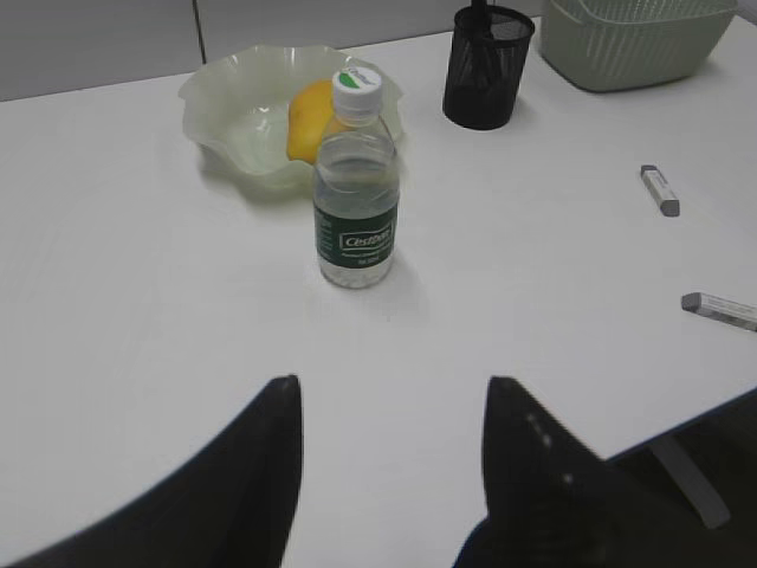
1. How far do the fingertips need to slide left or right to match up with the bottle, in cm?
left 1.9
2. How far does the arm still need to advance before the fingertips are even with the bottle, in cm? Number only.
28.1
